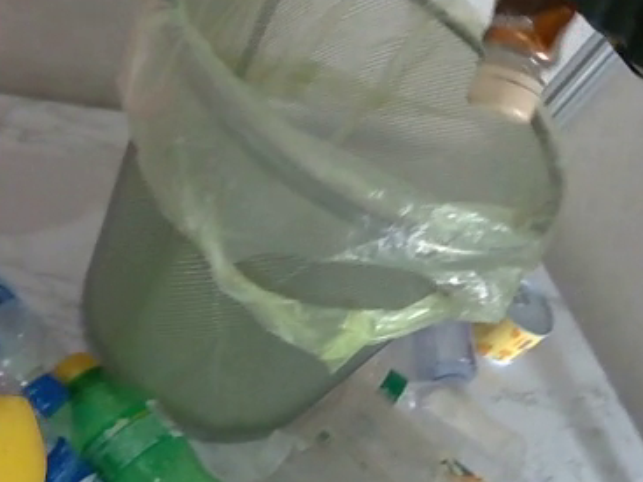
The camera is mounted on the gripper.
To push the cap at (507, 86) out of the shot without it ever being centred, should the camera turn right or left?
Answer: Left
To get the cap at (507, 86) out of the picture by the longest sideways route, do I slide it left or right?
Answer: Left
